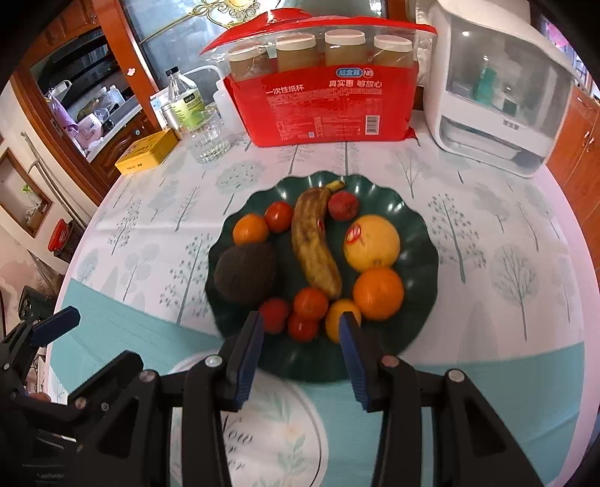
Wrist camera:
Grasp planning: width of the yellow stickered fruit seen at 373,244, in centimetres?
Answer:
Around 5.3 cm across.
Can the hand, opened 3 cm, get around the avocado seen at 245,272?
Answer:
No
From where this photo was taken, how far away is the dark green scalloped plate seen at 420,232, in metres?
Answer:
About 0.219 m.
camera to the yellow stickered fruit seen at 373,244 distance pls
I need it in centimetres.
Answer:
Maybe 19.2 cm.
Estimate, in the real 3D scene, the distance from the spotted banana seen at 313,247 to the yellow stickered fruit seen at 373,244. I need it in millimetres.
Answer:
Somewhere around 55 mm.
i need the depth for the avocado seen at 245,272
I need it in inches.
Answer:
Depth: 7.6 in.
